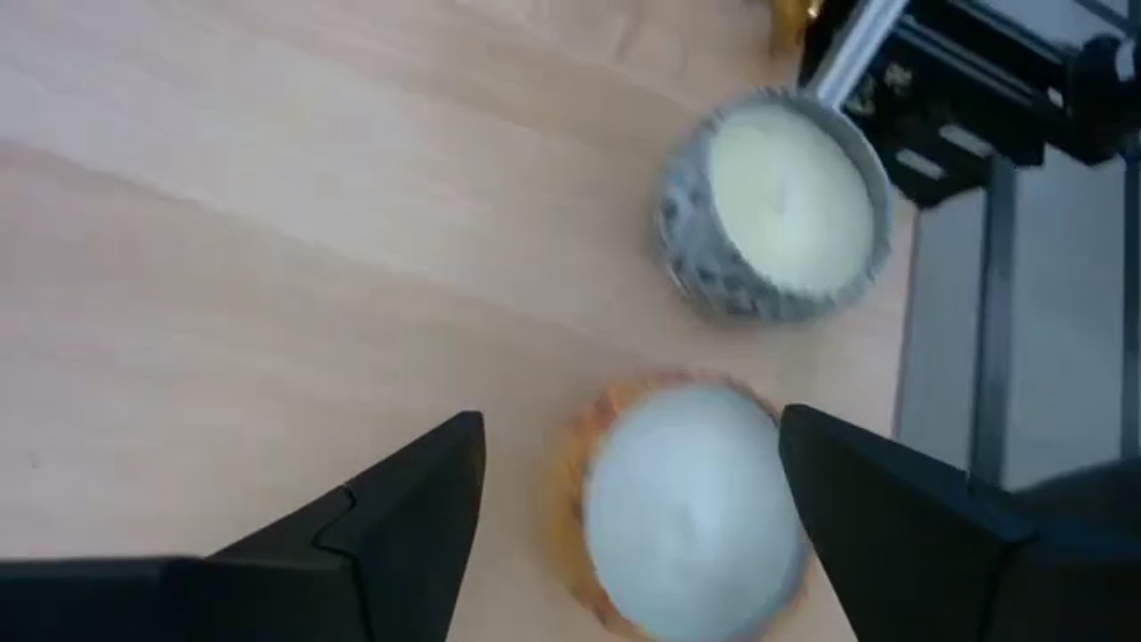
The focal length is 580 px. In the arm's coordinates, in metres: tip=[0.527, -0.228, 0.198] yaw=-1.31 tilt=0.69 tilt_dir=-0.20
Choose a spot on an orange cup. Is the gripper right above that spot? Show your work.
Orange cup: pixel (687, 509)
Going straight down, the gripper lands at: (566, 439)
Gap right in the image ≈ 0.023 m
Gap up in the image ≈ -0.015 m
Image right, in the arm's axes = (cos(yaw), sin(yaw)) = (cos(-1.31), sin(-1.31)) = (0.258, -0.966)
Image up, in the arm's axes = (-sin(yaw), cos(yaw)) = (0.966, 0.258)
Move = gap right × image right + gap up × image up = 0.023 × (0.258, -0.966) + (-0.015) × (0.966, 0.258) = (-0.009, -0.026) m
Goal = tip + move = (0.527, -0.228) + (-0.009, -0.026) = (0.518, -0.254) m
Length of the move = √((-0.009)² + (-0.026)²) = 0.028 m
Lined up (within 0.02 m)? 0.028 ≥ 0.02, so no
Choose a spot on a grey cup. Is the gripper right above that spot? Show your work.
Grey cup: pixel (776, 205)
Going straight down, the gripper lands at: (566, 439)
Gap right in the image ≈ 0.050 m
Gap up in the image ≈ 0.061 m
Image right, in the arm's axes = (cos(yaw), sin(yaw)) = (cos(-1.31), sin(-1.31)) = (0.258, -0.966)
Image up, in the arm's axes = (-sin(yaw), cos(yaw)) = (0.966, 0.258)
Move = gap right × image right + gap up × image up = 0.050 × (0.258, -0.966) + 0.061 × (0.966, 0.258) = (0.072, -0.033) m
Goal = tip + move = (0.527, -0.228) + (0.072, -0.033) = (0.599, -0.261) m
Length of the move = √(0.072² + (-0.033)²) = 0.079 m
Lined up (within 0.02 m)? 0.079 ≥ 0.02, so no
